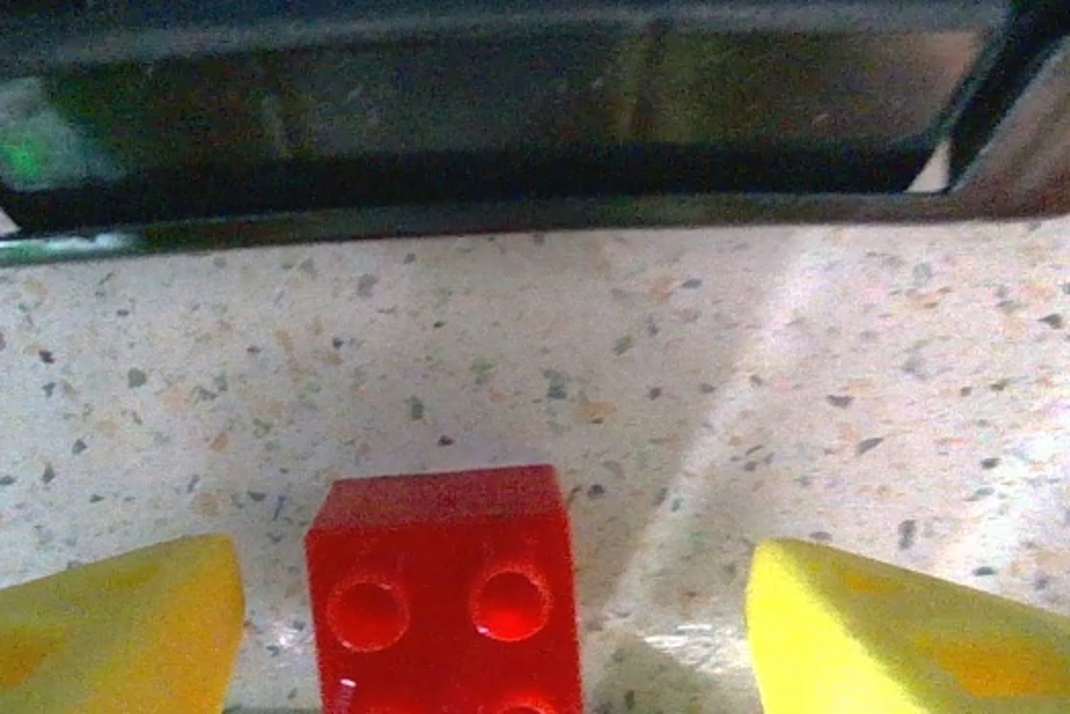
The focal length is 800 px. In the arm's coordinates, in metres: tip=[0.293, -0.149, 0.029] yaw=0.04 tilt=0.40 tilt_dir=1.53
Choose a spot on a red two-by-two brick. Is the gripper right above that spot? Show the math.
Red two-by-two brick: pixel (442, 616)
Going straight down, the gripper lands at: (491, 579)
Gap right in the image ≈ -0.006 m
Gap up in the image ≈ -0.003 m
Image right, in the arm's axes = (cos(yaw), sin(yaw)) = (cos(0.04), sin(0.04)) = (0.999, 0.040)
Image up, in the arm's axes = (-sin(yaw), cos(yaw)) = (-0.040, 0.999)
Move = gap right × image right + gap up × image up = -0.006 × (0.999, 0.040) + (-0.003) × (-0.040, 0.999) = (-0.006, -0.003) m
Goal = tip + move = (0.293, -0.149) + (-0.006, -0.003) = (0.287, -0.152) m
Distance to move = √((-0.006)² + (-0.003)²) = 0.007 m
Lined up (within 0.02 m)? 0.007 < 0.02, so yes
